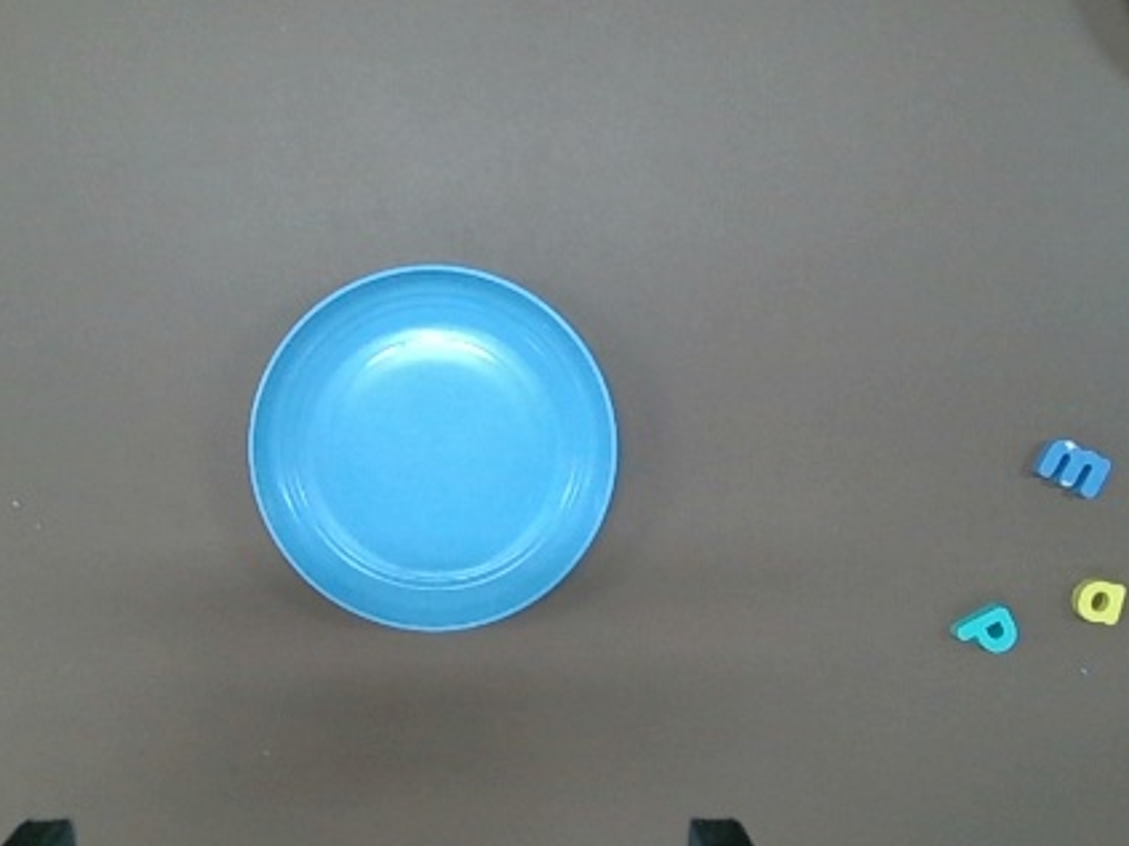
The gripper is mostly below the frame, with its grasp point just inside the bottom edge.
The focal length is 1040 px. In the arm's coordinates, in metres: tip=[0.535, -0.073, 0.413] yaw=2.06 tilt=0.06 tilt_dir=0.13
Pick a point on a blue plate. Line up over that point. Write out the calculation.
Blue plate: at (433, 414)
Spot straight below the gripper: (449, 456)
Gap right in the picture ≈ -0.009 m
Gap up in the picture ≈ 0.024 m
Picture right, in the arm's axes = (cos(yaw), sin(yaw)) = (cos(2.06), sin(2.06)) = (-0.470, 0.883)
Picture up, in the arm's axes = (-sin(yaw), cos(yaw)) = (-0.883, -0.470)
Move = gap right * picture right + gap up * picture up = -0.009 * (-0.470, 0.883) + 0.024 * (-0.883, -0.470) = (-0.017, -0.019) m
New position = tip + move = (0.535, -0.073) + (-0.017, -0.019) = (0.518, -0.092) m
Length of the move = sqrt((-0.017)^2 + (-0.019)^2) = 0.025 m
Lined up already (within 0.02 m)? 0.025 >= 0.02, so no
